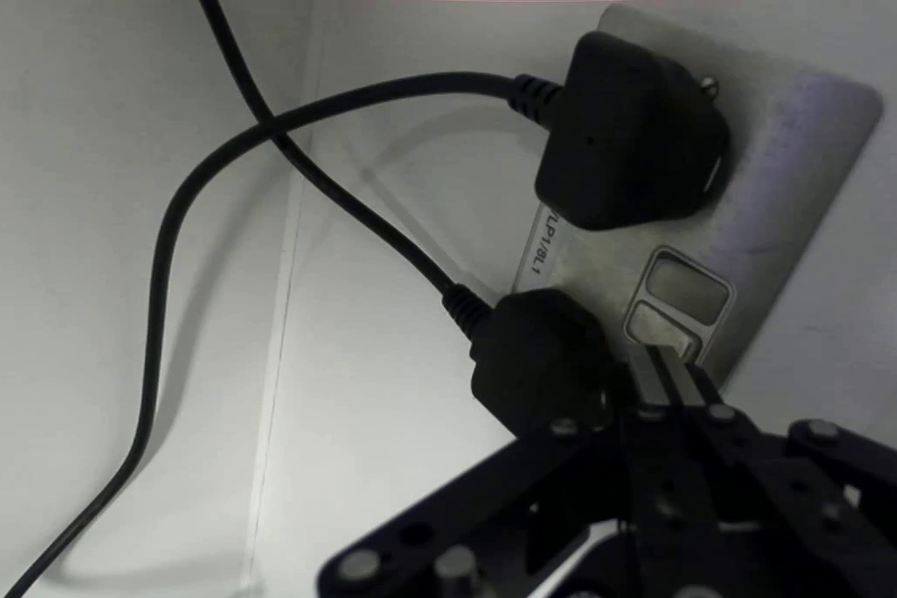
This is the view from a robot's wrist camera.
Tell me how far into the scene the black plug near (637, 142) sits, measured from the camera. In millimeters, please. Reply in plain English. Relative to the camera, the black plug near (637, 142) sits at a depth of 153 mm.
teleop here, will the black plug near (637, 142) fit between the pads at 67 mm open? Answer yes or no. yes
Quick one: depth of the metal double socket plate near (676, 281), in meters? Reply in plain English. Looking through the camera, the metal double socket plate near (676, 281) is about 0.178 m away.
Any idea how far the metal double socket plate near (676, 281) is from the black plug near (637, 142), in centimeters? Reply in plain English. The distance from the metal double socket plate near (676, 281) to the black plug near (637, 142) is 4.5 cm.
